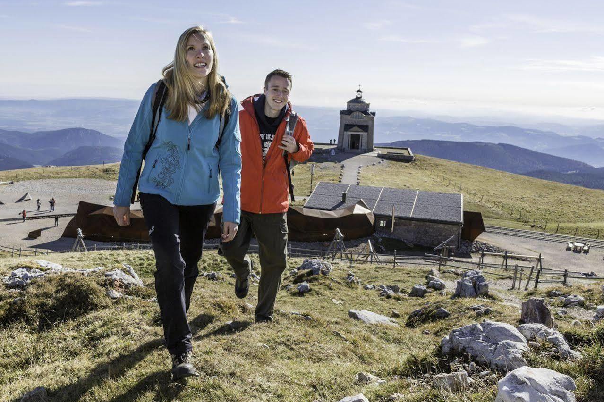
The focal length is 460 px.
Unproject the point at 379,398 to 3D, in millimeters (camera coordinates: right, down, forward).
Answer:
(677, 1791, 4376)

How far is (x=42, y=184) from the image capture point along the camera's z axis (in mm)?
51497

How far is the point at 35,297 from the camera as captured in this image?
6.53m

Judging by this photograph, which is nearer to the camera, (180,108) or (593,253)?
(180,108)

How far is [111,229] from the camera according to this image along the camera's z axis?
27.7 m

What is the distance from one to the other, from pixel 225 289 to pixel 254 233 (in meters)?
4.13

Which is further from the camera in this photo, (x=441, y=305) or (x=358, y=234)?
(x=358, y=234)

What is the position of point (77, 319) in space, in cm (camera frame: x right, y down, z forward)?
(-318, 167, 622)

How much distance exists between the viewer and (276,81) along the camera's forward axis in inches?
247

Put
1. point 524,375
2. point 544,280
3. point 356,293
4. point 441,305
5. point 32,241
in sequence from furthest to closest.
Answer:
point 32,241
point 544,280
point 356,293
point 441,305
point 524,375

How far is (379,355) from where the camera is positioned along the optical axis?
19.7 ft

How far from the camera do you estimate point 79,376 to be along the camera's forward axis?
4.60m

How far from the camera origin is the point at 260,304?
6.81 meters

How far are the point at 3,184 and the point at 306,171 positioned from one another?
127 feet

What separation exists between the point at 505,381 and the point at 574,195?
7864cm

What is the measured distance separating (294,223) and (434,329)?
2155cm

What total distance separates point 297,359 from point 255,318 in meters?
1.57

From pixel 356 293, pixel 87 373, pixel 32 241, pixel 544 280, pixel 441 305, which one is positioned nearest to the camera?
pixel 87 373

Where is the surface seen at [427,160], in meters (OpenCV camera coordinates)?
(21.31, -7.26, 82.56)

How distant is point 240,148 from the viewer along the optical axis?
6.22 metres

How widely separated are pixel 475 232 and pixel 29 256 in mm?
28183

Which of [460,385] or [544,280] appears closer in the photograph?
[460,385]

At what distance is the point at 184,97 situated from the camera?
4387 mm
